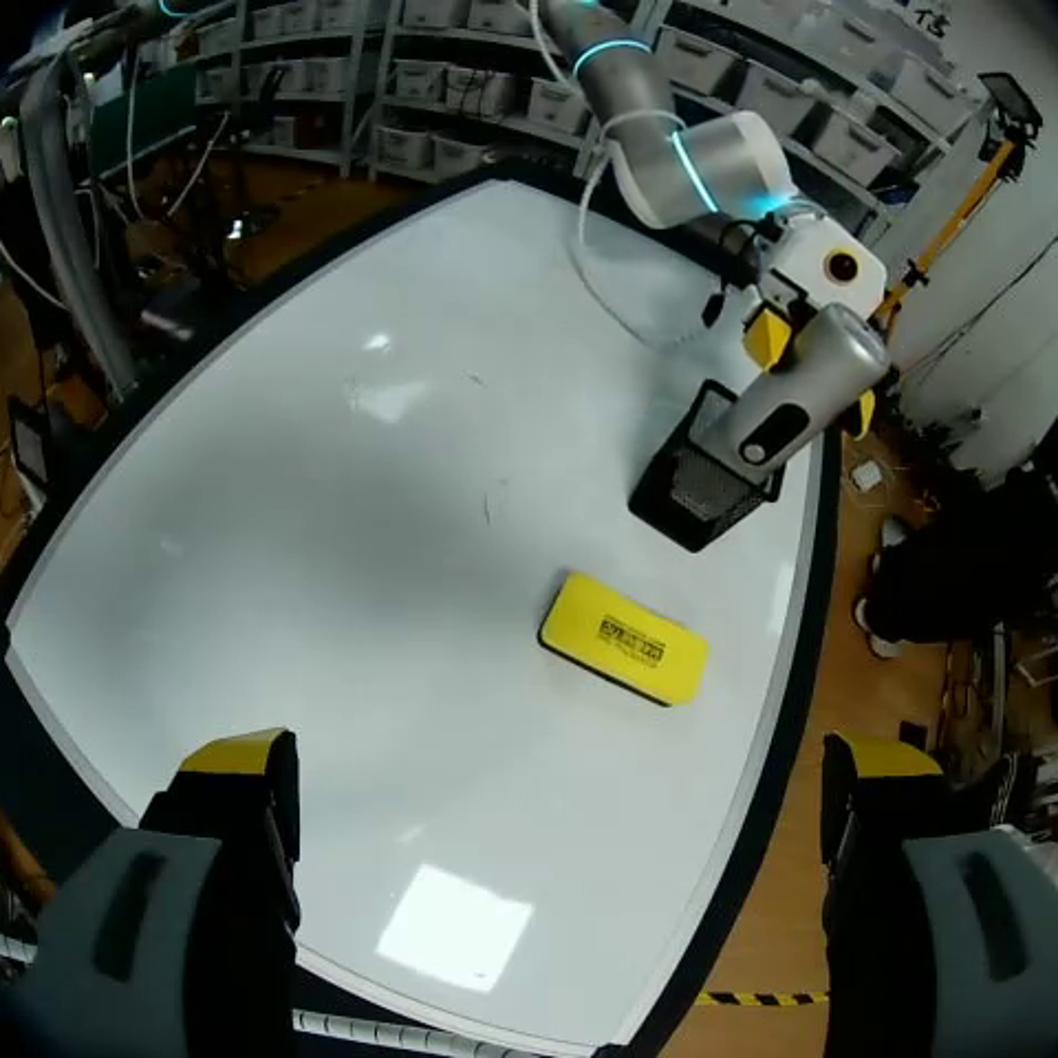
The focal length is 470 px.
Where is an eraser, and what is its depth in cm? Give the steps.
Position in the image: (620, 638)
Edges: (607, 680), (644, 607)
Span in pixels = √((644 − 607)² + (680 − 607)²) = 82 px
Physical span ≈ 5.4 cm
Distance from the camera = focal length × physical span / span in pixels = 470 × 5.4 / 82 = 31.0 cm
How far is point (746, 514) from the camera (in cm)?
30.8
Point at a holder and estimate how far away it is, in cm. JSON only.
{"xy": [702, 474], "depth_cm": 29.6}
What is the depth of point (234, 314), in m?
0.35
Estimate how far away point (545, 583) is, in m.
0.32
